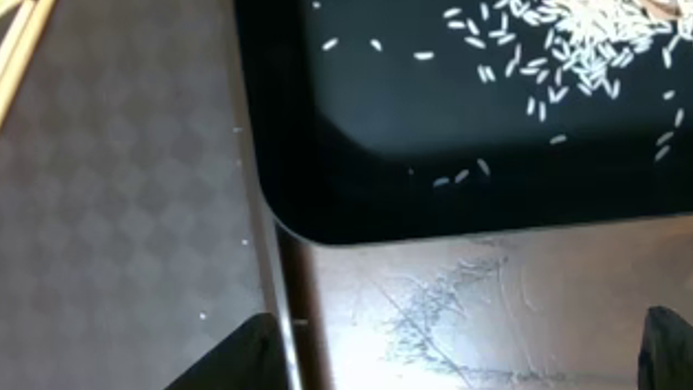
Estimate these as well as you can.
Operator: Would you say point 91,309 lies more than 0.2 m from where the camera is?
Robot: Yes.
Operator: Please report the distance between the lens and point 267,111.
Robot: 0.251 m.
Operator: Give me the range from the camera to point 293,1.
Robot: 0.259 m.
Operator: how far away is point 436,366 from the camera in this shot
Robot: 0.279 m.
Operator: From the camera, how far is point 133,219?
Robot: 0.294 m.
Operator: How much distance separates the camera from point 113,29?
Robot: 0.280 m.
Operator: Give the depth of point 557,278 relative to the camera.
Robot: 0.260 m.
